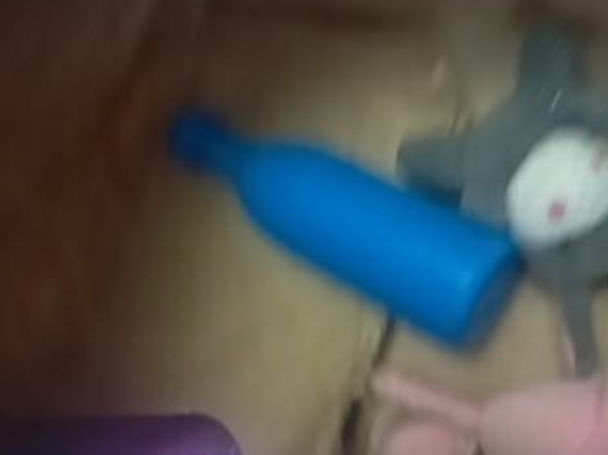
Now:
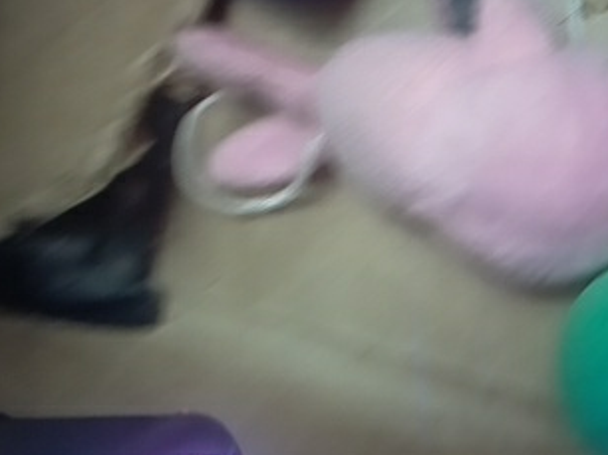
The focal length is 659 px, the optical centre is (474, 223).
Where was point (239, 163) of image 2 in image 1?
[407, 453]
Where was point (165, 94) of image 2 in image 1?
[356, 405]
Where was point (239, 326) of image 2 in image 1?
out of view
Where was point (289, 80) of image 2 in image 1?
[465, 415]
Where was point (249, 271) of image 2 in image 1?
out of view
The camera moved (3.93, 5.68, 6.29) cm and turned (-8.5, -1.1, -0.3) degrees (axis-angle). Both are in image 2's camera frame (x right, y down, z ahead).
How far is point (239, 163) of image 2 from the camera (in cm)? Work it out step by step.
Match in image 1: (407, 453)
Lens distortion: small
With the camera's turn undone = (407, 453) rotated by (8.5, 1.1, 0.3) degrees = (421, 347)
Shift in y = 347 - 163 = 184 px
Pixels from centre = 347 - 223 = 124 px
Depth = (focal length * move down - pixels from centre * move ahead) / shift = (659 * 5.68 - 124 * 6.29) / 184 = (3743.12 - 779.96) / 184 = 2963.16 / 184 = 16.1 cm
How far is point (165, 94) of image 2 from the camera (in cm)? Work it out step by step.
Match in image 1: (356, 405)
Lens distortion: small
With the camera's turn undone = (356, 405) rotated by (8.5, 1.1, 0.3) degrees = (372, 302)
Shift in y = 302 - 94 = 208 px
Pixels from centre = 302 - 223 = 79 px
Depth = (focal length * move down - pixels from centre * move ahead) / shift = (659 * 5.68 - 79 * 6.29) / 208 = (3743.12 - 496.91) / 208 = 3246.21 / 208 = 15.6 cm
